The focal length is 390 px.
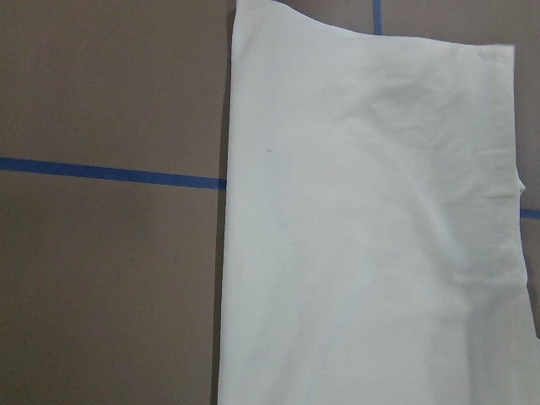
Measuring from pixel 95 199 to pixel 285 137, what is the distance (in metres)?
0.174

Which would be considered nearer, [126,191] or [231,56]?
[126,191]

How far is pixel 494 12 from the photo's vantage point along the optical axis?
0.484 m

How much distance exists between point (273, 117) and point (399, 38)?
0.184m

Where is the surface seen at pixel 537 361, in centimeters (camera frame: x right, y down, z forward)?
(27.1, 15.9, 39.6)

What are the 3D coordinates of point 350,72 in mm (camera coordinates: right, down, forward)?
(83, -137, 407)

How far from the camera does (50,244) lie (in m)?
0.300

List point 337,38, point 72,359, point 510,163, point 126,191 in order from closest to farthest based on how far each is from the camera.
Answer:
point 72,359, point 126,191, point 337,38, point 510,163

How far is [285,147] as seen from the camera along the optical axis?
1.201 feet

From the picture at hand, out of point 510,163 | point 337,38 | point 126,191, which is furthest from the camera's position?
point 510,163

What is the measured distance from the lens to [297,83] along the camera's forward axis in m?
0.387

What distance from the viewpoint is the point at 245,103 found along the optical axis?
36.5 centimetres

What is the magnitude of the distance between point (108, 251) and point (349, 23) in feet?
1.092

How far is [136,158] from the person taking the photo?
33.0cm

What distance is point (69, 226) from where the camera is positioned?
12.04 inches

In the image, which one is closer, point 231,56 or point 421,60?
point 231,56

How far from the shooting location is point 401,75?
0.424 m

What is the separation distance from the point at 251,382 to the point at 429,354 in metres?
0.169

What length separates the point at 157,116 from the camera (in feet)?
1.124

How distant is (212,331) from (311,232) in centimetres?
12.1

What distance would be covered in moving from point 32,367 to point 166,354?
3.68 inches

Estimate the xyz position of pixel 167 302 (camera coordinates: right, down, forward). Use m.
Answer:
(-0.082, 0.078, 0.313)

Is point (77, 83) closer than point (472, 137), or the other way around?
point (77, 83)
